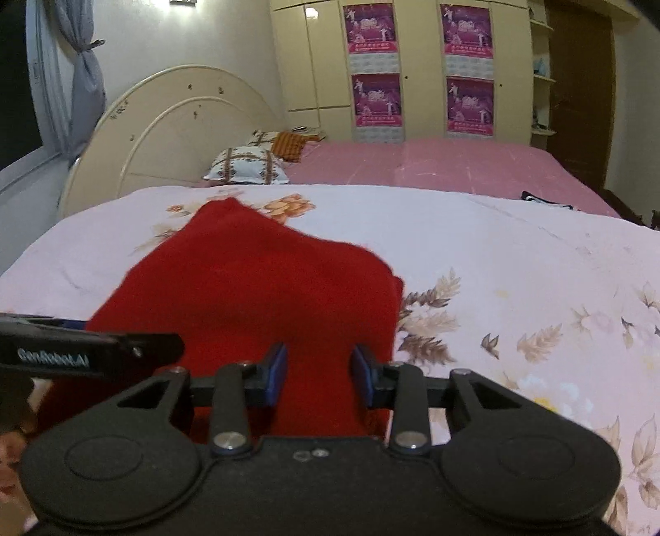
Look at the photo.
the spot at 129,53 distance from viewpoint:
35.2 inches
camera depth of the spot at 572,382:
6.0 inches
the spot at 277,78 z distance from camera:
84.4 inches
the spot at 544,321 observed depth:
7.9 inches
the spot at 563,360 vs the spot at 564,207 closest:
the spot at 563,360
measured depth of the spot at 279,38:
76.9 inches
